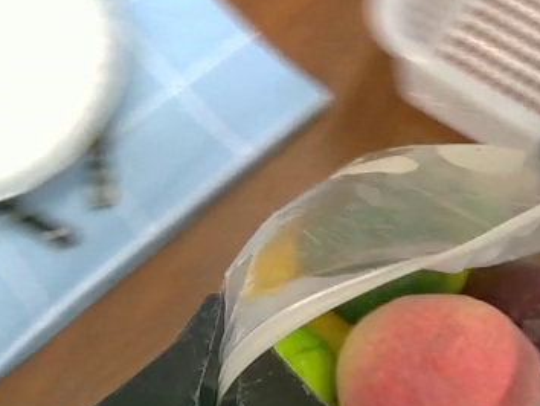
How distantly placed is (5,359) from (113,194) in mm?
123

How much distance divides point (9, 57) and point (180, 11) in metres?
0.13

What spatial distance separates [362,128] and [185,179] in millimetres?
130

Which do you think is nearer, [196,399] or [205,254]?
[196,399]

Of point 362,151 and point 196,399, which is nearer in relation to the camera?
point 196,399

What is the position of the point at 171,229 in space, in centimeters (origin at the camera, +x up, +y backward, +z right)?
(-1.8, -39.2, -6.5)

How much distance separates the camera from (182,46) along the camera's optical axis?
439 mm

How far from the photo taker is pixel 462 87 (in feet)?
1.05

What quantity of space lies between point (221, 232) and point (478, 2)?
265mm

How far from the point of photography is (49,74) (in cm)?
40.3

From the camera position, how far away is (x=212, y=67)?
17.08 inches

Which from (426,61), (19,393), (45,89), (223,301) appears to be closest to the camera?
(223,301)

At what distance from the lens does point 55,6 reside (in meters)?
0.41

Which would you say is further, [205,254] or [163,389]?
[205,254]

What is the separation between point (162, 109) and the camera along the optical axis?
42.2 centimetres

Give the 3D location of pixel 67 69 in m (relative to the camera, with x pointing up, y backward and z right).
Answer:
(0.090, -0.398, -0.136)

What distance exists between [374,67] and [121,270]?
23.2cm

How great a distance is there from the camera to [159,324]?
378mm

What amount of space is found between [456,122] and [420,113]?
3.1 cm

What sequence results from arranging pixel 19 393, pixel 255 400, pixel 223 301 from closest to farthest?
pixel 255 400, pixel 223 301, pixel 19 393

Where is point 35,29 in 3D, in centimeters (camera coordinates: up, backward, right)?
(12.1, -41.3, -16.3)

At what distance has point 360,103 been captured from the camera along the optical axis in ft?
1.42

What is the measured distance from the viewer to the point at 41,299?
1.231ft
